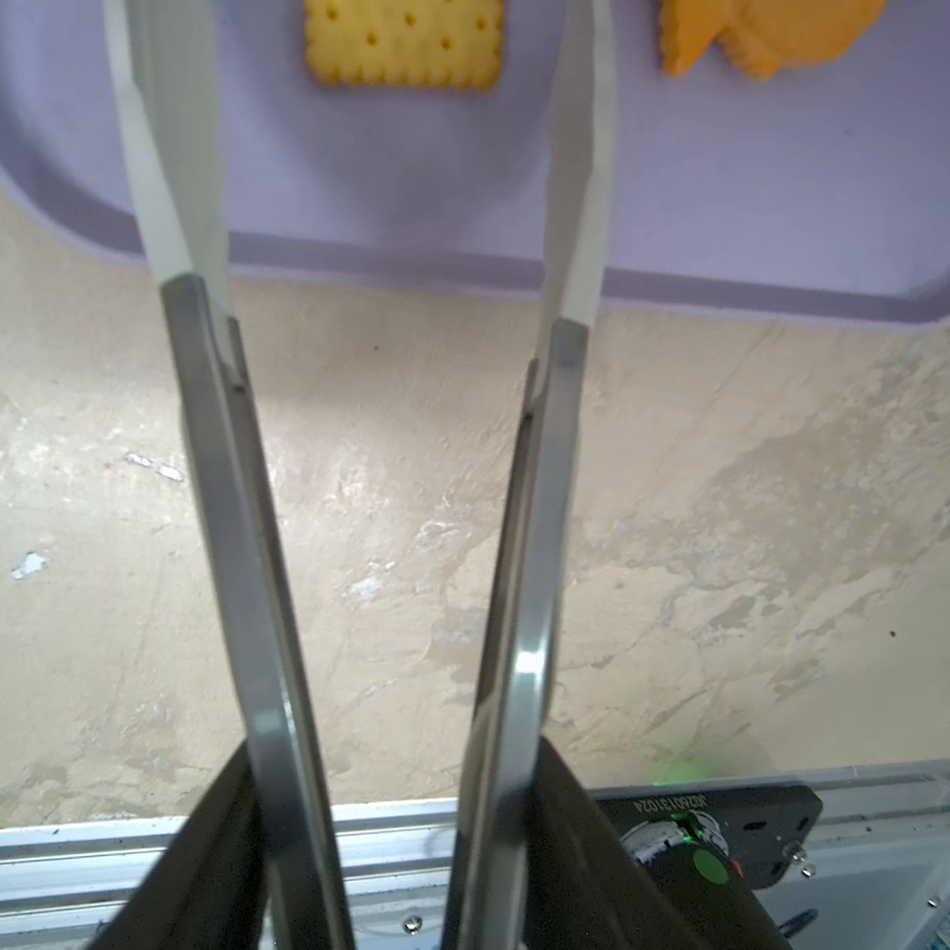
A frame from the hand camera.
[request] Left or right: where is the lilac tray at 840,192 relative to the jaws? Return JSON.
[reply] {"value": "right"}
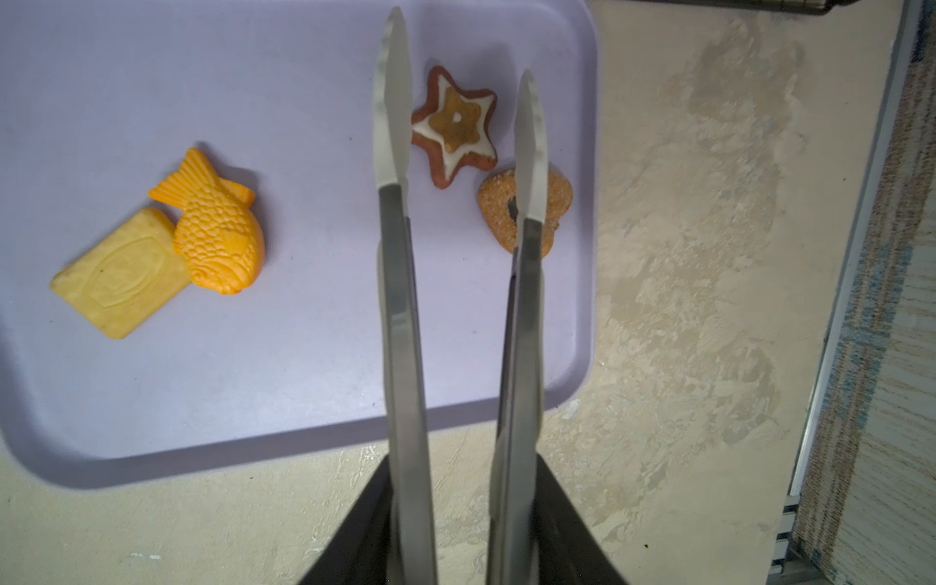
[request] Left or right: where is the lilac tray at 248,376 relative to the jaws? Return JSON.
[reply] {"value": "left"}
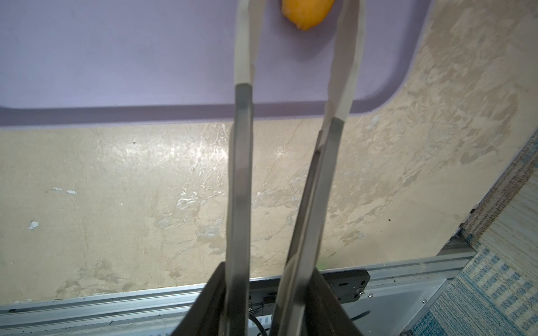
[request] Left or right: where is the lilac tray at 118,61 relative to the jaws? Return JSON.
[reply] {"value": "left"}
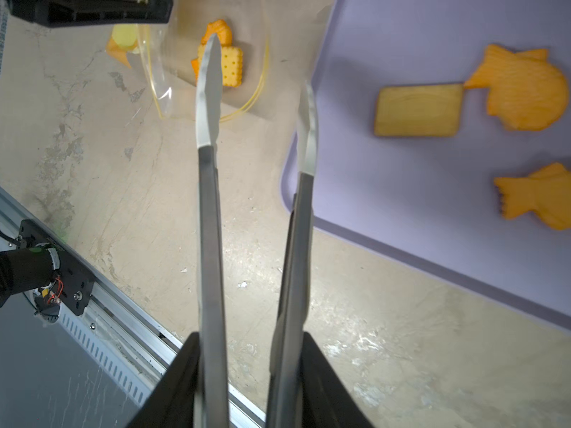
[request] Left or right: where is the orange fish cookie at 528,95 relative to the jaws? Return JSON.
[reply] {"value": "right"}
